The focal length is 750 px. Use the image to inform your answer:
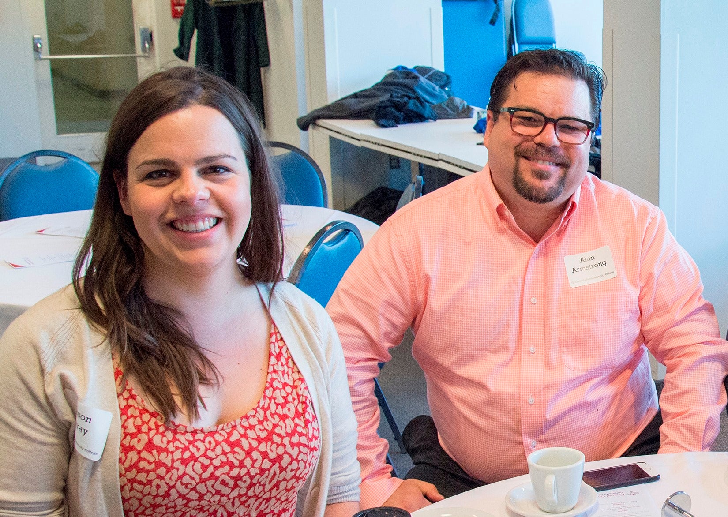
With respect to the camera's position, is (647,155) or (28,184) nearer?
(647,155)

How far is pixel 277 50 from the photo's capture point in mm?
5949

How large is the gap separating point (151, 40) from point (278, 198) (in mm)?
6149

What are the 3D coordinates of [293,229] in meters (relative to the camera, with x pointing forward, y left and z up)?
(2.67, 0.25, 0.10)

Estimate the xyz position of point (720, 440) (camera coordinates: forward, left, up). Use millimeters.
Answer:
(2588, -1232, -631)

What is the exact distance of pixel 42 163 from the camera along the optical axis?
22.3 feet

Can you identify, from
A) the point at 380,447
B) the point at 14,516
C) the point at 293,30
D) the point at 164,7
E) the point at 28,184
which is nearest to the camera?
the point at 14,516

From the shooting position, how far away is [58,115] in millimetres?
6812

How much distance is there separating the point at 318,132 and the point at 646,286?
12.4 feet

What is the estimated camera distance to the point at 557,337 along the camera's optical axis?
156cm

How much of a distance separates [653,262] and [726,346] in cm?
22

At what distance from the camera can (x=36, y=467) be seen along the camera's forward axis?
1073 millimetres

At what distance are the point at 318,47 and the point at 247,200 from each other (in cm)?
441

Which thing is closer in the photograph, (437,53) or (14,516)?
(14,516)

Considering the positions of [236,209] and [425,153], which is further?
[425,153]

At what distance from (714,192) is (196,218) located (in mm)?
2192

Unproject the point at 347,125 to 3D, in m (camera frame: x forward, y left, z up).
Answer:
(4.72, 0.10, 0.84)

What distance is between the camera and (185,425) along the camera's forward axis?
111cm

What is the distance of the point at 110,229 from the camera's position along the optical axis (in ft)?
3.89

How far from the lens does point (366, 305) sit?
63.7 inches

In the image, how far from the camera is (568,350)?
156 cm

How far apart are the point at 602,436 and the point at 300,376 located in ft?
2.38

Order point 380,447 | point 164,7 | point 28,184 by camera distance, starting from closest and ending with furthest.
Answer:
point 380,447
point 28,184
point 164,7
